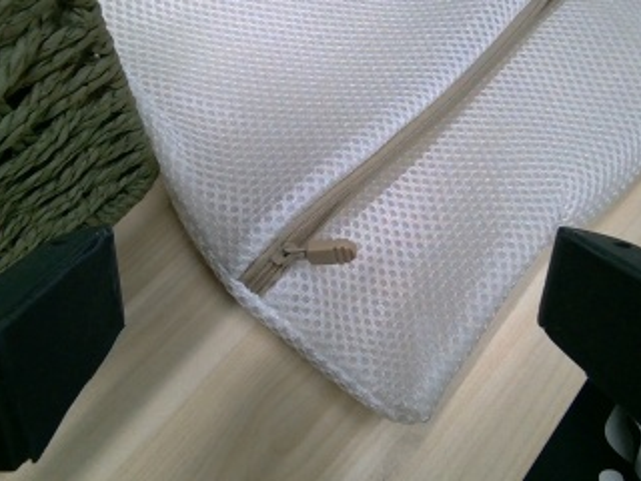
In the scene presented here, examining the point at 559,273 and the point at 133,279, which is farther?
the point at 133,279

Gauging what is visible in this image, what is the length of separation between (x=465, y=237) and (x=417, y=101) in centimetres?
6.3

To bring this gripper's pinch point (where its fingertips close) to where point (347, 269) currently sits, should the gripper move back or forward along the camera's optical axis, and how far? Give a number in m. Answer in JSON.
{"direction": "forward", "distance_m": 0.058}

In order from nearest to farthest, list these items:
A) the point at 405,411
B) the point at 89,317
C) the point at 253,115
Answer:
1. the point at 89,317
2. the point at 405,411
3. the point at 253,115

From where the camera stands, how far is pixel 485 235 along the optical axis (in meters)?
0.179

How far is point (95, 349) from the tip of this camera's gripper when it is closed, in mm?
60

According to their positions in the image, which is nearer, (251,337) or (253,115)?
(251,337)

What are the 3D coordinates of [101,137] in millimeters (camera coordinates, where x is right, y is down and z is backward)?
(-66, -31, -127)

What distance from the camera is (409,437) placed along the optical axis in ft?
0.509

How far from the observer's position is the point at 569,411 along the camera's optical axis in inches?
6.52

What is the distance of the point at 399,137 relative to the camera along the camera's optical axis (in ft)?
0.613

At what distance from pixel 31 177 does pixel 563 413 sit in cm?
19.5

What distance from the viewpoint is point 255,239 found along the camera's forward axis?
16.6cm

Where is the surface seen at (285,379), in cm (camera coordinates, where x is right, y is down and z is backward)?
(-1.3, 5.0, -15.5)

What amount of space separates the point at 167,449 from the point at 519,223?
15.8 cm

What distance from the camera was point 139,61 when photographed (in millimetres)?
182

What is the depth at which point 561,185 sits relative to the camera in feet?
0.625

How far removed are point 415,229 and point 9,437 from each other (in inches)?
5.86

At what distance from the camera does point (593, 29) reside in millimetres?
223

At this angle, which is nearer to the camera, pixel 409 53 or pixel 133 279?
pixel 133 279

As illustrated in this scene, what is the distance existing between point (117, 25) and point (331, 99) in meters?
0.099

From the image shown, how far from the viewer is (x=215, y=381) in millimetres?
151

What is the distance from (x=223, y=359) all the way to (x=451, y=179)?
0.387 feet

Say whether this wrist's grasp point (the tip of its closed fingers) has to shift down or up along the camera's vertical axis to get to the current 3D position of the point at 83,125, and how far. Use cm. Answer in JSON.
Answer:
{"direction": "up", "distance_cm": 3.4}

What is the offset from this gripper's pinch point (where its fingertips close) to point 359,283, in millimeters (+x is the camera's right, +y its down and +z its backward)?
(10, 15, -57)

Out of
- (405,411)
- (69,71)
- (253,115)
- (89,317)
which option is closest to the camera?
(89,317)

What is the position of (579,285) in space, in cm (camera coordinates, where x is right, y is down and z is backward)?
(4.9, 0.9, -8.4)
